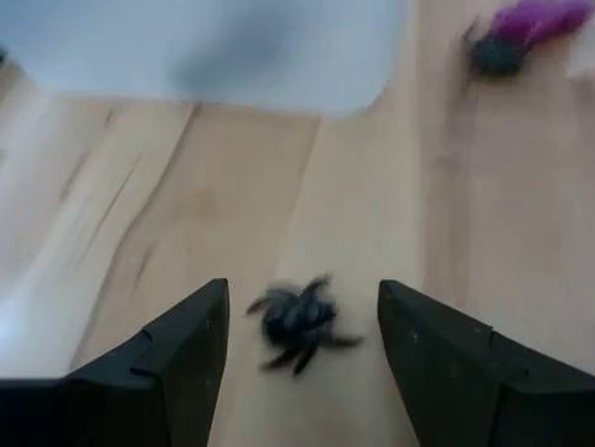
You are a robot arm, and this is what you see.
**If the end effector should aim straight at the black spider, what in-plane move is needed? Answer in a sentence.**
In the plane at right angles to the fingers, the tool must move to align with the black spider by 1 millimeter left and 8 millimeters down.

